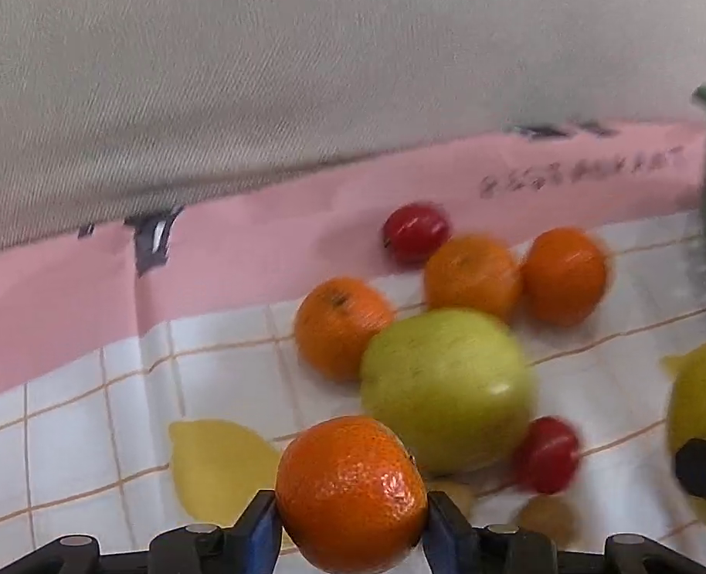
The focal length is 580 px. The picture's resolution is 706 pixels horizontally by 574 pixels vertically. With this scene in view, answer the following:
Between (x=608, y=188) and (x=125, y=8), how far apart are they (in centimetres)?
31.2

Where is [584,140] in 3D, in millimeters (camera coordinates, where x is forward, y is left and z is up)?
(370, -158, 106)

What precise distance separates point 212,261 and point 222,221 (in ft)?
0.133

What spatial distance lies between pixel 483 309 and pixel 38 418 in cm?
21.7

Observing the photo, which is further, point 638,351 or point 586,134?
point 586,134

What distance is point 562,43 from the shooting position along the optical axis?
37.1cm

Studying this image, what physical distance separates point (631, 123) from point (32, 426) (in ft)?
1.475

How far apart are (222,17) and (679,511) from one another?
354 mm

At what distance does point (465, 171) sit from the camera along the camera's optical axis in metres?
0.346

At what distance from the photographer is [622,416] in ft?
0.783

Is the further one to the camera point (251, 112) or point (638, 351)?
point (251, 112)

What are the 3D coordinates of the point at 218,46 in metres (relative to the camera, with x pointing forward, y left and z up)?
(0.320, 0.079, 0.146)

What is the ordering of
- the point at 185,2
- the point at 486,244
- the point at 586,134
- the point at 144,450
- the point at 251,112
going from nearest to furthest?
the point at 144,450 → the point at 486,244 → the point at 185,2 → the point at 251,112 → the point at 586,134

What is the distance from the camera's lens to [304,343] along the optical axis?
244 millimetres

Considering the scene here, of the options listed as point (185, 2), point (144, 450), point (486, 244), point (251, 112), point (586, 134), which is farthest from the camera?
point (586, 134)

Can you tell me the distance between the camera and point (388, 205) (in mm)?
321

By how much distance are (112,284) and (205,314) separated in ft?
0.204

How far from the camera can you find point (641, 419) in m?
0.237

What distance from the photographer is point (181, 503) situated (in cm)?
21.2

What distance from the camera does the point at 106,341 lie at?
0.267 m

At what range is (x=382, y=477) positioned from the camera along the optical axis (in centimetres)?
12.2

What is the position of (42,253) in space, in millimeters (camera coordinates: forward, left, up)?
(328, 196, 27)

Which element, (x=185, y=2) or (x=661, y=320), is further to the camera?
(x=185, y=2)
